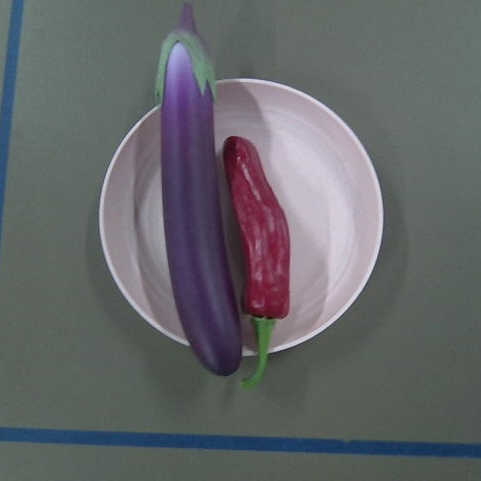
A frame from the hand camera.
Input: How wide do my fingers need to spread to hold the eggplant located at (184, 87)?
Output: Roughly 36 millimeters
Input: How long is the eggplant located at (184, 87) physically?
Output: Roughly 226 millimeters
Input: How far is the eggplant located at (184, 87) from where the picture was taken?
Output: Roughly 301 millimeters
